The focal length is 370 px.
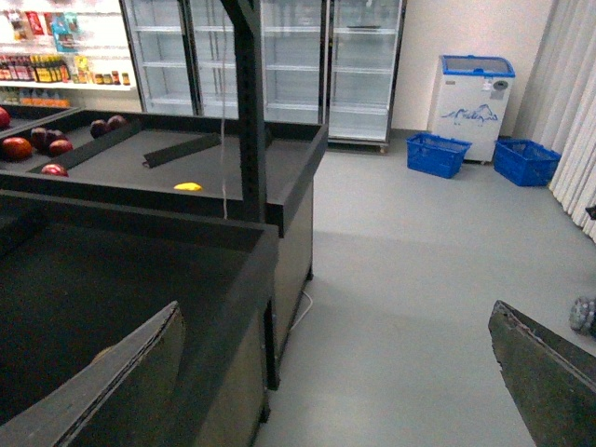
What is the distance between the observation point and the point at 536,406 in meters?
0.08

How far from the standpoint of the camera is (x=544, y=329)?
0.09m

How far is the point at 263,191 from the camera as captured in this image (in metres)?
0.87

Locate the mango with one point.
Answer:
(188, 186)

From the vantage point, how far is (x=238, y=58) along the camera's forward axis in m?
0.72

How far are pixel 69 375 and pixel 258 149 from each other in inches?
30.23

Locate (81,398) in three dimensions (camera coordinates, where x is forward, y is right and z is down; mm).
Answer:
(65, -38, 30)

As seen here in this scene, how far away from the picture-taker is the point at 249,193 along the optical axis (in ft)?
2.82

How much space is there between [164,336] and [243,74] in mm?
733

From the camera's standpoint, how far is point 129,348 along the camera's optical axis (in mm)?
80

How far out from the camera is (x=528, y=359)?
3.32 inches

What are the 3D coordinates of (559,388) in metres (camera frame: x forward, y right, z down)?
(0.077, 0.054, 0.034)

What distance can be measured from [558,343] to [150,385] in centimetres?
9.1

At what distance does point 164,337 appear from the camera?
8.9cm
